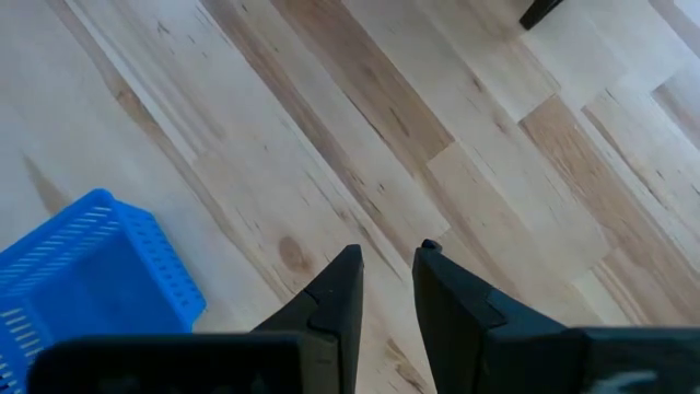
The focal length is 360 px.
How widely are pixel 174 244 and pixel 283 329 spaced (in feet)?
0.848

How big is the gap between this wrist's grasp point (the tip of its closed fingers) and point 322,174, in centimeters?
17.4

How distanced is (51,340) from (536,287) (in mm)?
383

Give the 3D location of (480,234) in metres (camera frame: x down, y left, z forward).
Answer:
(0.028, -0.093, 0.269)

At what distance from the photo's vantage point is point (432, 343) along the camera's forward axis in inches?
3.43

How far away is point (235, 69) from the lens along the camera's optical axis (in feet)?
0.919

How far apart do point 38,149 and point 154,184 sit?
4.06 inches

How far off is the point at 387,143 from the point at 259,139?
3.94 inches

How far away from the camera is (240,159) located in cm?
27.8

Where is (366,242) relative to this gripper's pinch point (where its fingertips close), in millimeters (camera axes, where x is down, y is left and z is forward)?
(16, 4, 163)

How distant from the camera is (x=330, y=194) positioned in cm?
27.4

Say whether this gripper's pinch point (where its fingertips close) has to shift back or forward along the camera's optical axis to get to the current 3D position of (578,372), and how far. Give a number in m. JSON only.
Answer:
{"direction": "back", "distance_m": 0.069}

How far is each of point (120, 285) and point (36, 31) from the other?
0.221 metres

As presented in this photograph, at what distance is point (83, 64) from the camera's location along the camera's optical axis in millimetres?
287

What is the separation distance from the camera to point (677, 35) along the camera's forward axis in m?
0.266

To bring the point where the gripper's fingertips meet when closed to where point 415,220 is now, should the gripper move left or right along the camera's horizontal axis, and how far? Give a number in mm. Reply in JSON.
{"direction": "right", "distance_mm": 33}

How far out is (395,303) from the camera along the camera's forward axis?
0.887ft

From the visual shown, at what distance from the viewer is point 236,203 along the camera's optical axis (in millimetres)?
277

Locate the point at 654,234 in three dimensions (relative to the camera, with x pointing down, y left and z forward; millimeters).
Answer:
(28, -223, 264)

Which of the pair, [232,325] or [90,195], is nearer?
[90,195]

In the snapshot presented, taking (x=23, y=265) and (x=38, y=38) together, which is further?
(x=38, y=38)

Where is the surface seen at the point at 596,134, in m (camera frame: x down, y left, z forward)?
(-0.048, -0.181, 0.267)

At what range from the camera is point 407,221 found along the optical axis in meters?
0.272

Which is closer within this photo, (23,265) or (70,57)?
(23,265)

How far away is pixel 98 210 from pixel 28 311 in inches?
5.04
